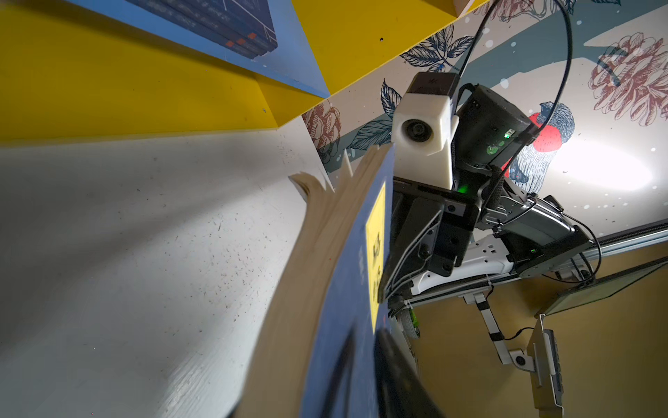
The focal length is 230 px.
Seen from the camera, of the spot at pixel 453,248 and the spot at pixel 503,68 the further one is the spot at pixel 503,68.
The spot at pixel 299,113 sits 506 millimetres from the camera.
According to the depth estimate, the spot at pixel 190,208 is 264 millimetres from the camera.
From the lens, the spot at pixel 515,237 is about 410 millimetres away.
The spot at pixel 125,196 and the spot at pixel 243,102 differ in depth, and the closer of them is the spot at pixel 125,196.
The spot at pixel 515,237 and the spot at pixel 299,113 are 467 millimetres apart.
